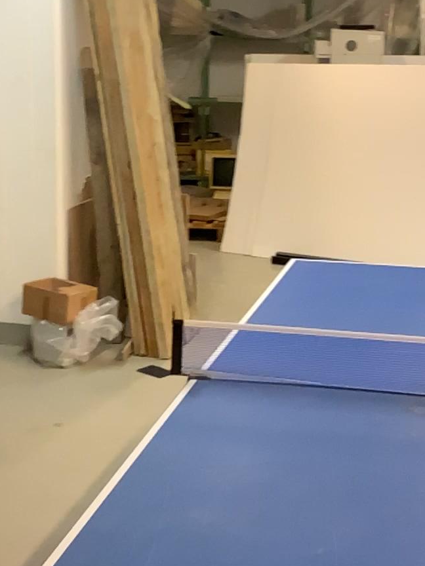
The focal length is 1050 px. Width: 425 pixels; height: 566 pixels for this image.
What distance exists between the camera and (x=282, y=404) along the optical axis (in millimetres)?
2280

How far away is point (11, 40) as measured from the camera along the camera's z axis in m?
4.85

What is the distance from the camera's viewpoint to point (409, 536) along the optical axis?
1707 millimetres

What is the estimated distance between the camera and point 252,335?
2648 mm

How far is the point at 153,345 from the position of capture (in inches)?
196

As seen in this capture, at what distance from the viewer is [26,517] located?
3.46 m

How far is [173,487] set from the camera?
189 centimetres

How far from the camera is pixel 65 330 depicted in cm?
495

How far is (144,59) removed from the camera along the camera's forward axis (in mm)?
4779
